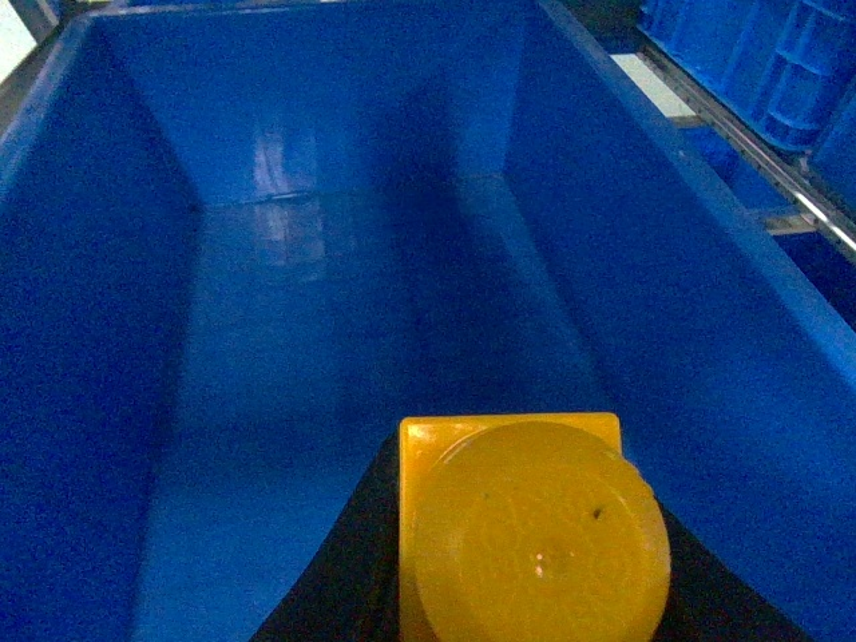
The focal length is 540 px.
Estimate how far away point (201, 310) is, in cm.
43.6
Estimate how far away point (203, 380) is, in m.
0.39
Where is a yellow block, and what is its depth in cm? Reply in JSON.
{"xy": [532, 537], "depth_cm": 6.3}
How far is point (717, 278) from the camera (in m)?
0.25
